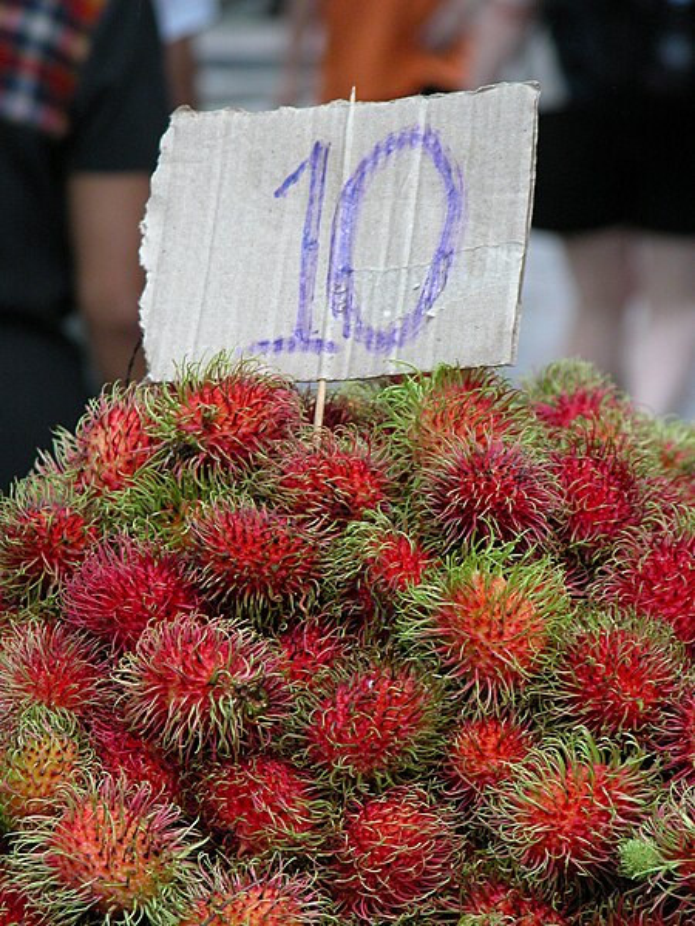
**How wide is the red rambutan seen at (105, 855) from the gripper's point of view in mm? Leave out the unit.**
62

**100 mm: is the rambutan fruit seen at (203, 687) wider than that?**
no

